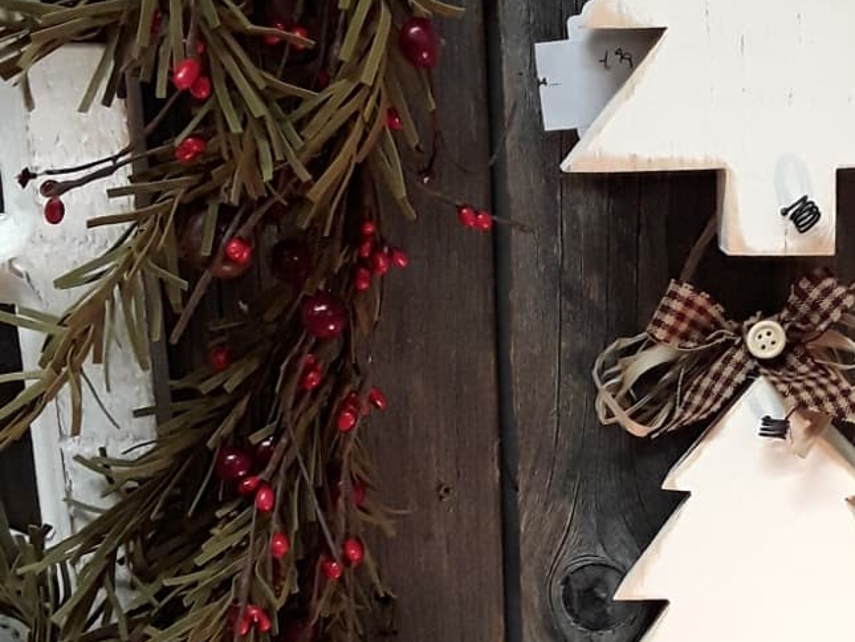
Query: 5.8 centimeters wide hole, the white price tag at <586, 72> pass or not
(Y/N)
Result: Y
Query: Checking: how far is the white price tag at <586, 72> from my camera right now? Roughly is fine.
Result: 69 centimeters
